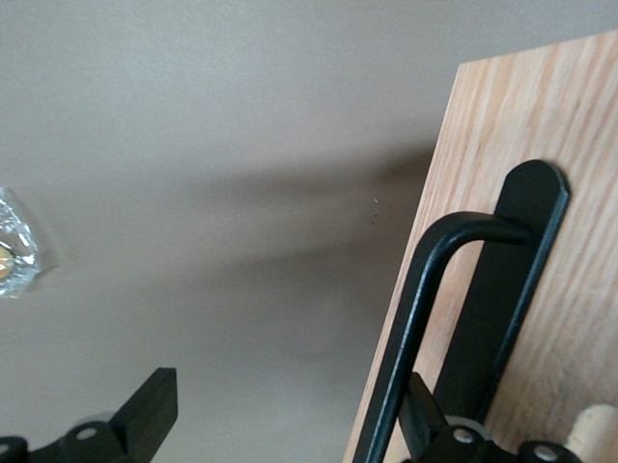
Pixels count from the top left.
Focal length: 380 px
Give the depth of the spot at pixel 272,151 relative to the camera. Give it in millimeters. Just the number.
348
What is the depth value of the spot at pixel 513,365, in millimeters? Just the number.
137
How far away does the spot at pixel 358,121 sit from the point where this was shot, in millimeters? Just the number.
350
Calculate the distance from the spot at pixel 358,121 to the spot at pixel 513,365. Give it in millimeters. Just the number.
266
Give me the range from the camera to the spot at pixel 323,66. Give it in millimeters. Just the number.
331
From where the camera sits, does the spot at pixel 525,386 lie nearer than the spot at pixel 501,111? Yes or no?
yes
